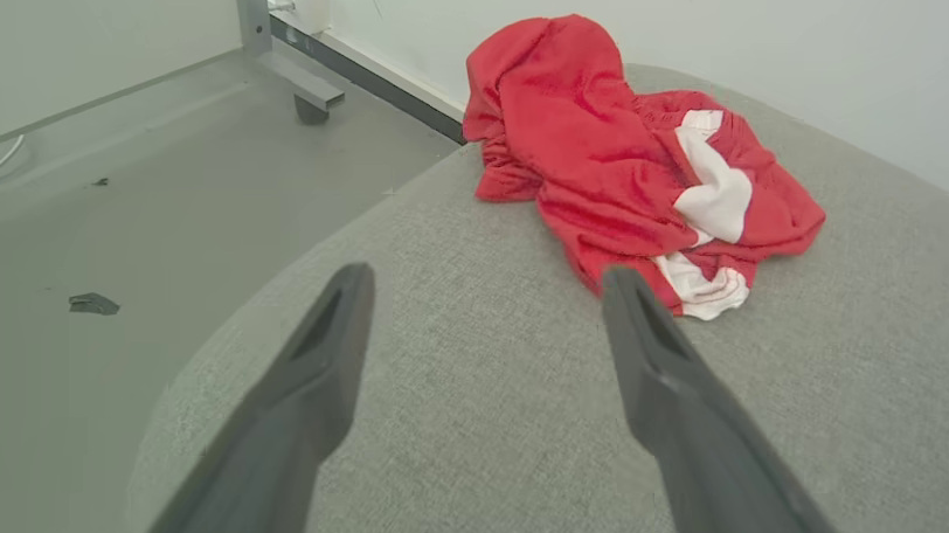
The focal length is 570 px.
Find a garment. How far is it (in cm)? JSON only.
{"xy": [618, 159], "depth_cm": 31.4}
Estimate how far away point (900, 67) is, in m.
0.534
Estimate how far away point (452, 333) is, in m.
0.263
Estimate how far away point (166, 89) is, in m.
0.944
